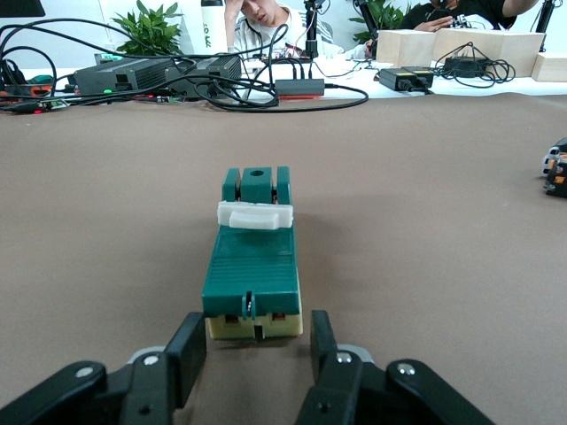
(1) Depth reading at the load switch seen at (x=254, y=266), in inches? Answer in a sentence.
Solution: That's 6.5 inches.
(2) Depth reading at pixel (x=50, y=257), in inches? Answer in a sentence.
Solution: That's 8.8 inches.
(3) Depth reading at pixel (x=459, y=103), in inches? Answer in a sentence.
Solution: That's 22.4 inches.
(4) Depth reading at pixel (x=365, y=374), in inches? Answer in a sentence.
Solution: That's 4.4 inches.
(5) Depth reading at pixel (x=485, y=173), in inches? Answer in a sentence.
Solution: That's 12.7 inches.
